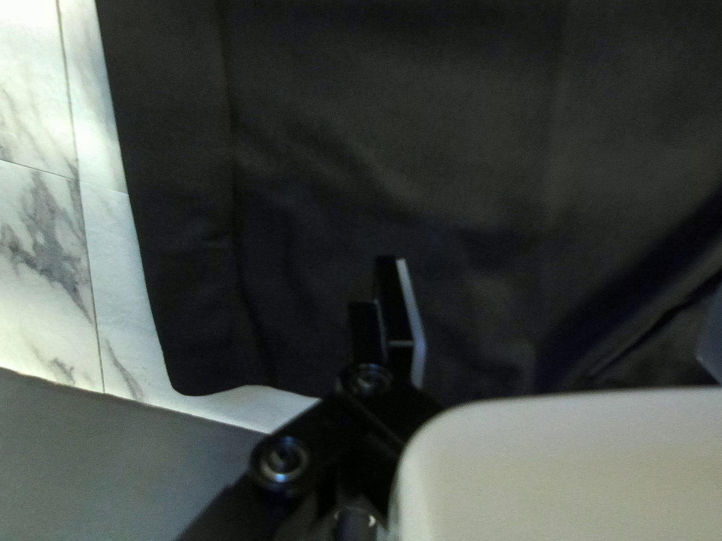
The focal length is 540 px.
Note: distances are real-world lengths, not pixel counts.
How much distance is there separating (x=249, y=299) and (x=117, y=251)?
62 millimetres

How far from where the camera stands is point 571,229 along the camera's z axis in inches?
7.76

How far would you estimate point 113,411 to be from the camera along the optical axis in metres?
0.319

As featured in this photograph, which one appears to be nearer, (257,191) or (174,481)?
(257,191)

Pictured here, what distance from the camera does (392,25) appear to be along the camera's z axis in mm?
159

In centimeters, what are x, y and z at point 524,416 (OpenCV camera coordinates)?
(2.2, 2.0, 7.6)

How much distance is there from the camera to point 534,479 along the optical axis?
67 mm

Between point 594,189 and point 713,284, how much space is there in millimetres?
59

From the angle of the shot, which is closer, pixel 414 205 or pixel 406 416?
pixel 406 416

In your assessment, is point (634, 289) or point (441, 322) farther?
point (441, 322)

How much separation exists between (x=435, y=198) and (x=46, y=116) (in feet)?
0.470

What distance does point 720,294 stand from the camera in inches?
5.83

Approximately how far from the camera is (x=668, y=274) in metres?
0.202

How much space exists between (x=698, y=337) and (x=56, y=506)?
1.064ft

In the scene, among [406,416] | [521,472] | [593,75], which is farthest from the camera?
[593,75]

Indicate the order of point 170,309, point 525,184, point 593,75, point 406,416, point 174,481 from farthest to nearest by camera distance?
1. point 174,481
2. point 170,309
3. point 525,184
4. point 593,75
5. point 406,416

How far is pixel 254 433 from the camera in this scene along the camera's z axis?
1.056ft

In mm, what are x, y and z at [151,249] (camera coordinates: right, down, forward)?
(-84, -8, 214)

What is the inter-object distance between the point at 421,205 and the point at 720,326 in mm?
96

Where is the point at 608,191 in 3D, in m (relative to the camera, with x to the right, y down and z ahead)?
(0.082, -0.026, 0.186)

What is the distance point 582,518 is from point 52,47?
19.7cm

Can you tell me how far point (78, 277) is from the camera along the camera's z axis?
0.246 metres

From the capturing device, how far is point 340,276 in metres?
0.223
